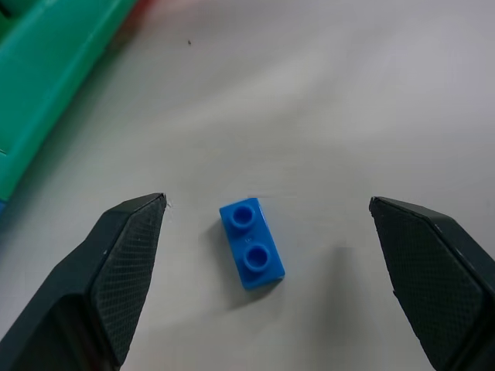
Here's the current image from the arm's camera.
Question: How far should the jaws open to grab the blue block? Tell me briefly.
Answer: The estimated width of the blue block is 1.7 cm.

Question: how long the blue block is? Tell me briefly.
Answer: At full length, the blue block measures close to 3.5 cm.

